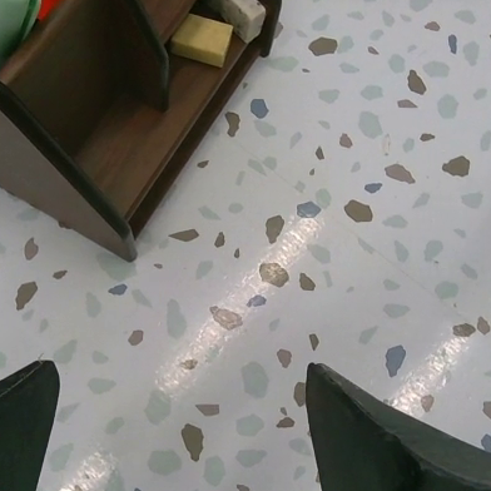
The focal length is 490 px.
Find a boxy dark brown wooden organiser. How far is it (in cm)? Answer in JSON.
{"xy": [87, 127], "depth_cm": 26.5}
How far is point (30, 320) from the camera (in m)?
0.294
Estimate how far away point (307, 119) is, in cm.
33.3
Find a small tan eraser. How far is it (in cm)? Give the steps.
Location: (201, 39)
Opposite edges: (195, 59), (207, 19)
Apparent span = √((207 - 195)² + (59 - 19)²) = 42 px
Physical span ≈ 2.3 cm
Depth = focal length × physical span / apparent span = 490 × 2.3 / 42 = 26.8 cm
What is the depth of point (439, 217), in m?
0.316
